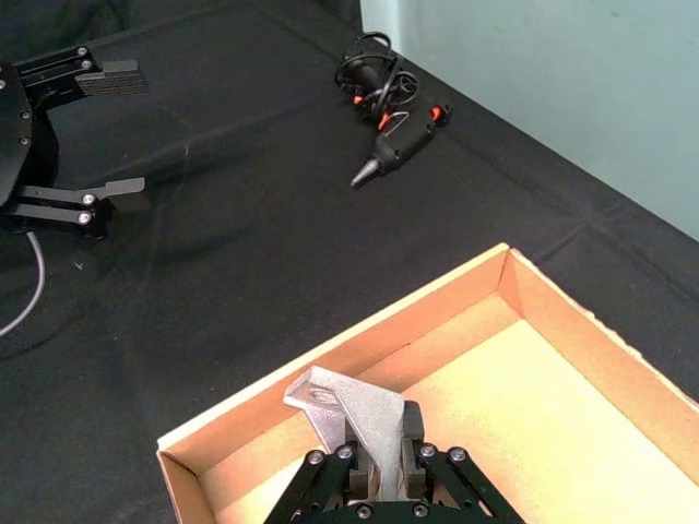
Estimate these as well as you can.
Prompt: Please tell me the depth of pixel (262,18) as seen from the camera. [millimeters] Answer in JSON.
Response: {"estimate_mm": 553}

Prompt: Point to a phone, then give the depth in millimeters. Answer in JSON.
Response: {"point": null, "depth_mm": null}

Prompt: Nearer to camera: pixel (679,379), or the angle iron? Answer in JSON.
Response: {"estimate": "angle iron"}

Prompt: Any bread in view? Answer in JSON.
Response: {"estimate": false}

